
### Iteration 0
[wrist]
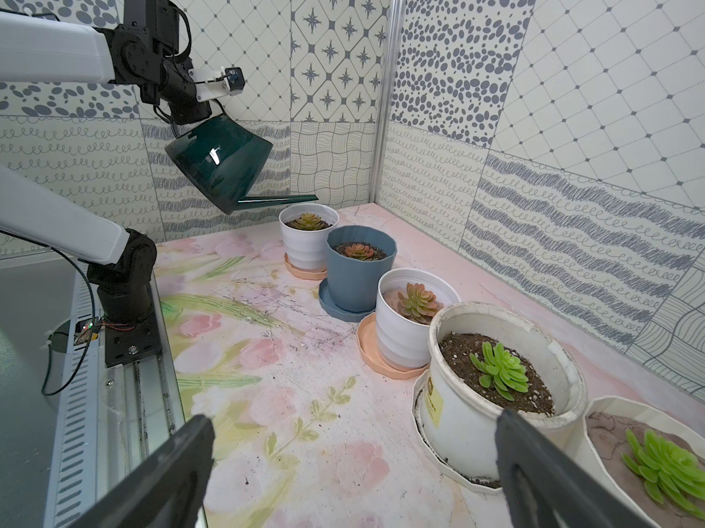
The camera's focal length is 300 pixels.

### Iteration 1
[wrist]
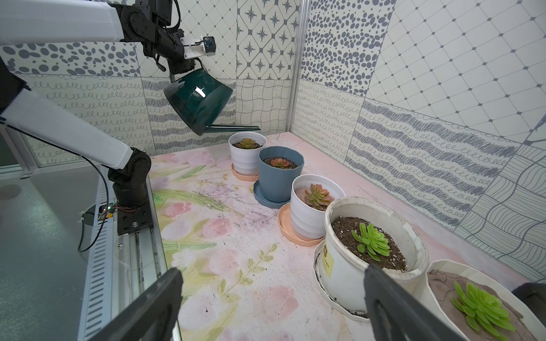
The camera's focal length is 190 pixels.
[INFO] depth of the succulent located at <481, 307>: 26.2 cm.
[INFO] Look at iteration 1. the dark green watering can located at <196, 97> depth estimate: 54.6 cm.
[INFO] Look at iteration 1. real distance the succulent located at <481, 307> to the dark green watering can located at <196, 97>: 68.2 cm.
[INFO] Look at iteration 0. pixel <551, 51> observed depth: 58.5 cm.
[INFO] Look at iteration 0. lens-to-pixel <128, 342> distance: 46.3 cm.
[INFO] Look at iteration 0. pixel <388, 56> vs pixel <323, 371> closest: Pixel <323, 371>.
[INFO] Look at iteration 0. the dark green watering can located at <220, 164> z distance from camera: 56.2 cm.
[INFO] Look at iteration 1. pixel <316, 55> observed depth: 87.5 cm.
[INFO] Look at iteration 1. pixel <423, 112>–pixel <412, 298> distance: 69.6 cm.
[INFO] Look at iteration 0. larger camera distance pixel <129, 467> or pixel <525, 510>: Pixel <129, 467>.
